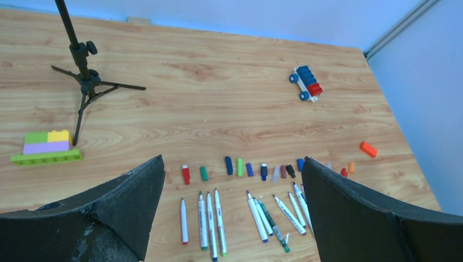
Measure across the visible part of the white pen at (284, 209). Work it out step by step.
Physical size ≈ 10.9 cm
Opposite edges: (273, 195), (305, 234)
Size in the image = √((305 - 273)² + (234 - 195)²) = 50 px
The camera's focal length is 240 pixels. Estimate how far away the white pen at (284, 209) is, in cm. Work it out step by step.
Distance = focal length · physical size / size in the image = 240 · 10.9 / 50 = 52.3 cm
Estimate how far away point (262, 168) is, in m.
0.553
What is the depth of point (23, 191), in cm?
39.7
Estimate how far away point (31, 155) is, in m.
0.396
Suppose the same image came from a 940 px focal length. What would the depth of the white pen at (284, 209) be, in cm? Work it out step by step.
Distance = focal length · physical size / size in the image = 940 · 10.9 / 50 = 204.9 cm
